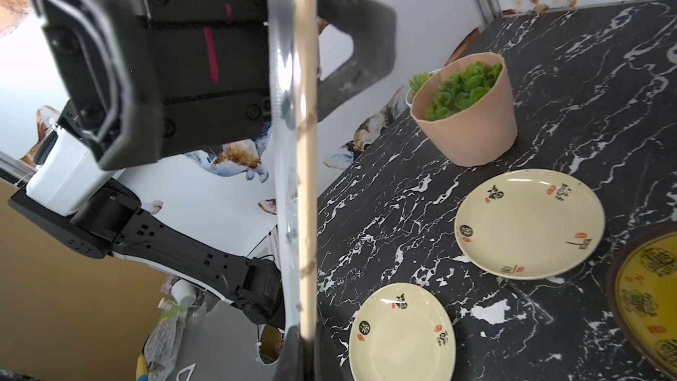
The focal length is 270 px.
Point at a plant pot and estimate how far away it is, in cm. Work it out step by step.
Location: (474, 135)
Endpoints: (442, 68), (506, 150)
Apparent size = sqrt((506 - 442)^2 + (150 - 68)^2) = 104 px
True size ≈ 16.0 cm
Depth = focal length * true size / apparent size = 270 * 16.0 / 104 = 41.5 cm
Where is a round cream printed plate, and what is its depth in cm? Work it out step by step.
Location: (402, 337)
Endpoints: (349, 349), (455, 349)
Apparent size = 455 - 349 = 106 px
True size ≈ 14.5 cm
Depth = focal length * true size / apparent size = 270 * 14.5 / 106 = 36.9 cm
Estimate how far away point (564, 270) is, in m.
0.278
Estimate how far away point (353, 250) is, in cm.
53.0
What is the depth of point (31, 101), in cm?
53.7
